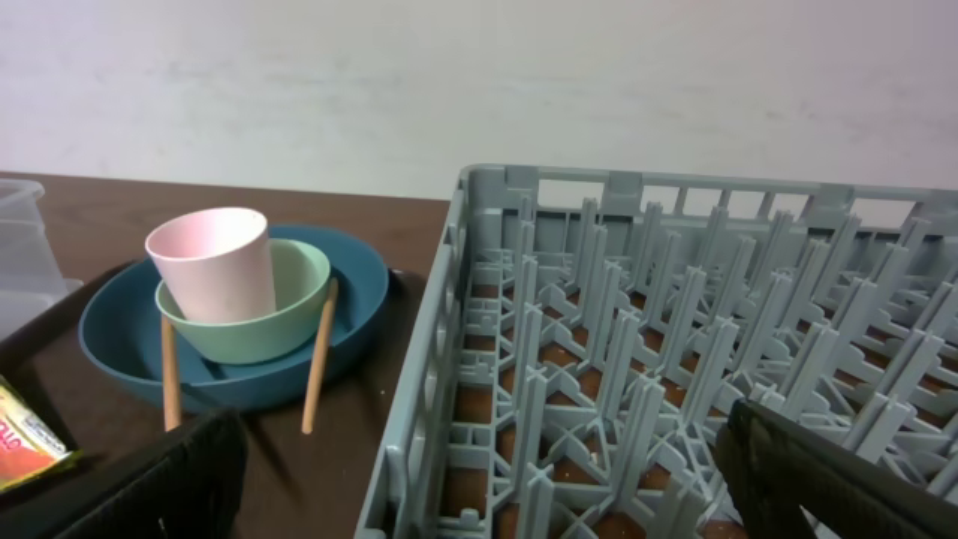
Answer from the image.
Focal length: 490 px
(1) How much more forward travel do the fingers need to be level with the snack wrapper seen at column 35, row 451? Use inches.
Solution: 5 in
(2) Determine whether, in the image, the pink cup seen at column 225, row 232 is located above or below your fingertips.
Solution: above
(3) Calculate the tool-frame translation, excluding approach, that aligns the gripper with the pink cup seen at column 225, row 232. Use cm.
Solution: 18 cm left; 5 cm down
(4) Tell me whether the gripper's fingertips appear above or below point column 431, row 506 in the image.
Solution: above
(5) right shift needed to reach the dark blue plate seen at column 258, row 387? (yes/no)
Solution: no
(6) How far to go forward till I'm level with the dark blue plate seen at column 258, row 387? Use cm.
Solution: 15 cm
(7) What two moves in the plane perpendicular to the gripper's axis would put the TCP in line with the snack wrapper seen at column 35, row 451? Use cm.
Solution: 25 cm left; 14 cm down
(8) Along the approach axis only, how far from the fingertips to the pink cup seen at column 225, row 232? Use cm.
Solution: 25 cm
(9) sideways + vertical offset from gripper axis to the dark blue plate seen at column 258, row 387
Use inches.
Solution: 5 in left; 4 in down
